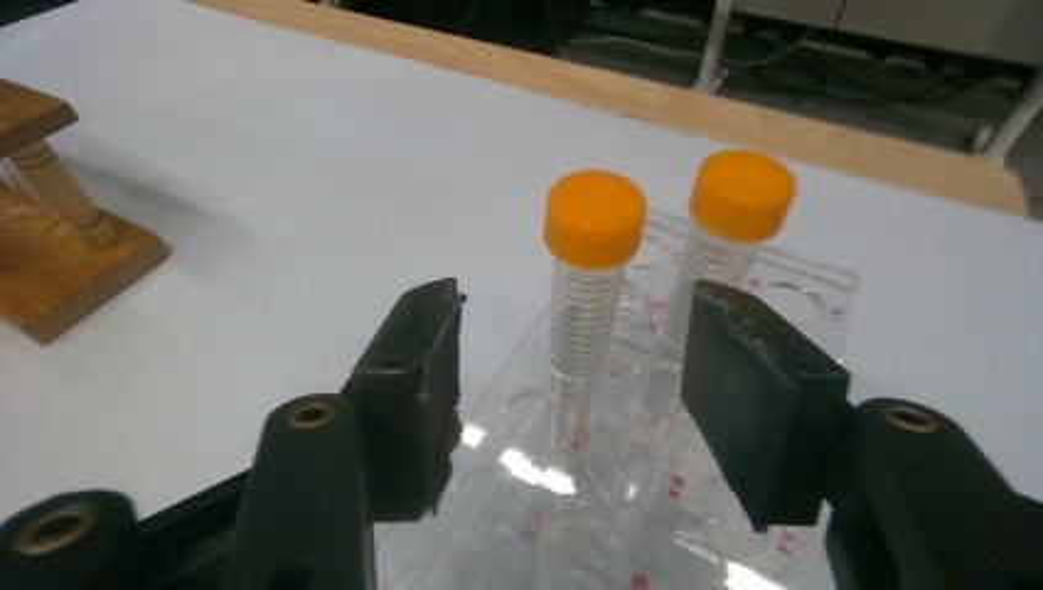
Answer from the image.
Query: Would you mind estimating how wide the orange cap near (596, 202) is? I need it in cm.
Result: 1.9 centimetres
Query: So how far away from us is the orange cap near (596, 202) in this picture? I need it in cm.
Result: 10.9 centimetres
